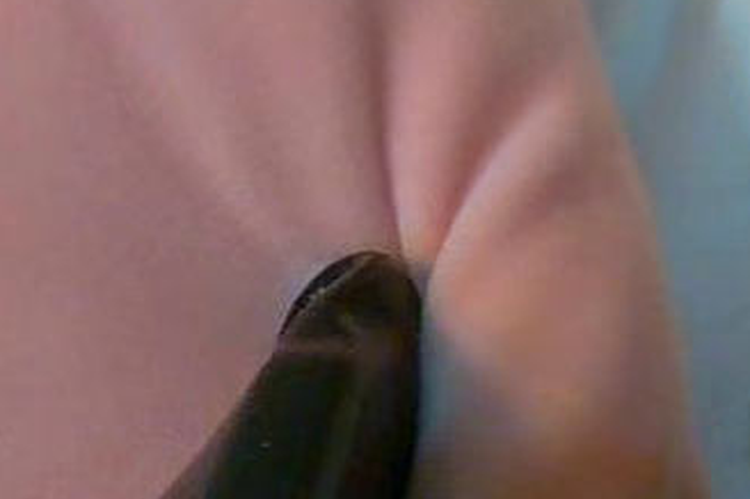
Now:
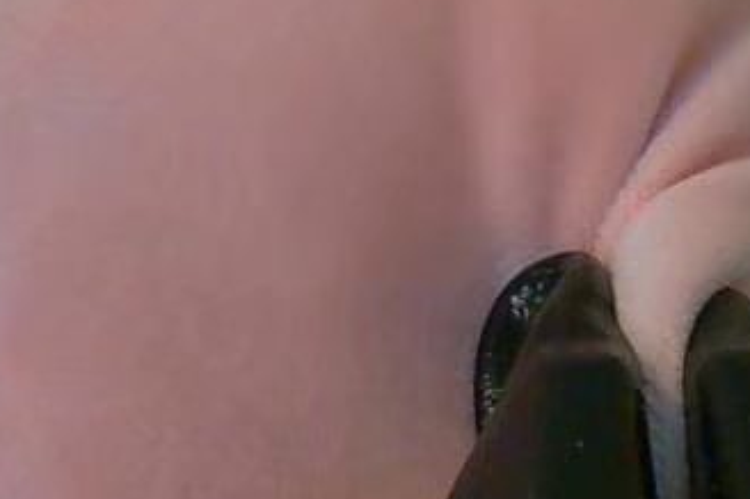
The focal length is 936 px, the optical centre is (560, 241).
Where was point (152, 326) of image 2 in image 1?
out of view
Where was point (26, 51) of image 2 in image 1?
out of view
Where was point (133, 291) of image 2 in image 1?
out of view
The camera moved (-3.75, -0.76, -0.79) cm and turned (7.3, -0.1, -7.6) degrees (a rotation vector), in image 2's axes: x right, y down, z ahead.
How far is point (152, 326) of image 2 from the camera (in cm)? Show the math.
Same point in image 1: out of view, so can't triangulate
Depth ≈ 8.5 cm
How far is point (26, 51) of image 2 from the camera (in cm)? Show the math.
Same point in image 1: out of view, so can't triangulate
Depth ≈ 9.2 cm
